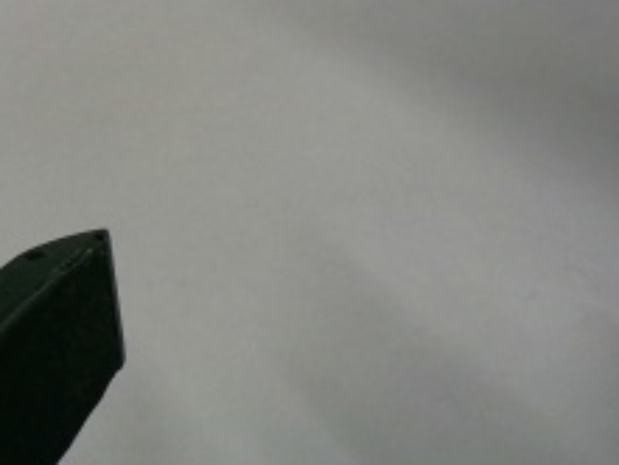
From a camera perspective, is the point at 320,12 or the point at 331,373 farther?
the point at 320,12

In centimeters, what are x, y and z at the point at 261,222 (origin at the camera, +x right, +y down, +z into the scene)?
(-1.2, -0.3, 15.8)

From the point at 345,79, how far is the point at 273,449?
0.350ft

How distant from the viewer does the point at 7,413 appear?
69 mm

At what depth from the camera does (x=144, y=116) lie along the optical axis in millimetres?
196

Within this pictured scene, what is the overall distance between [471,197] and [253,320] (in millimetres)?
59

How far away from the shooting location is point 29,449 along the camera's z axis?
0.073m

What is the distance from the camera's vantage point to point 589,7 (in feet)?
0.557

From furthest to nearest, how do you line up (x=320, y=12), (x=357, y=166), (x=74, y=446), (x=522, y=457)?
(x=320, y=12), (x=357, y=166), (x=74, y=446), (x=522, y=457)

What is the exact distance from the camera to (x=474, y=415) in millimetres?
116

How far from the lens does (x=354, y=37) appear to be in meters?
0.190

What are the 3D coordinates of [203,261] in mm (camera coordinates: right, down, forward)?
(-26, 7, 156)

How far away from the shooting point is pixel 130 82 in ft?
0.684

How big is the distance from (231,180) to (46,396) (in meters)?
0.100

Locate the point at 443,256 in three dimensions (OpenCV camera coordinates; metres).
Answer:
(0.031, 0.005, 0.137)

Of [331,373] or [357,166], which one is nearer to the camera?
[331,373]

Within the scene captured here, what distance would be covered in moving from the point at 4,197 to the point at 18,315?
5.42 inches

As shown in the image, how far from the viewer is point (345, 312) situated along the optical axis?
137mm

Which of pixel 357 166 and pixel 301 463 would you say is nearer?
pixel 301 463

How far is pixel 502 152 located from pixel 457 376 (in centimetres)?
5.9

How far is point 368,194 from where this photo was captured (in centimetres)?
15.3

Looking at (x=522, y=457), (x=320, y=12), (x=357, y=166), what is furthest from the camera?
(x=320, y=12)

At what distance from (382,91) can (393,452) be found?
10.0cm
